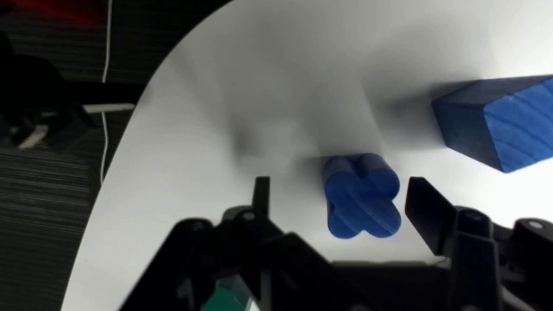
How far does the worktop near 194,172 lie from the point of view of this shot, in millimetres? The worktop near 194,172 is at a depth of 212 mm.
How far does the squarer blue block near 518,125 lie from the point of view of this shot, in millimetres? The squarer blue block near 518,125 is at a depth of 125 mm.
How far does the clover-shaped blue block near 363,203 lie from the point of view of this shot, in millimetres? The clover-shaped blue block near 363,203 is at a depth of 159 mm.
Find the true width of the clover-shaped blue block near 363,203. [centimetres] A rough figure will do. Width-wise, the clover-shaped blue block near 363,203 comes in at 4 cm.
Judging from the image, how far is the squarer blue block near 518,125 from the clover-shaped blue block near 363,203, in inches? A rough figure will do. Taking depth into account, the squarer blue block near 518,125 and the clover-shaped blue block near 363,203 are 3 in apart.
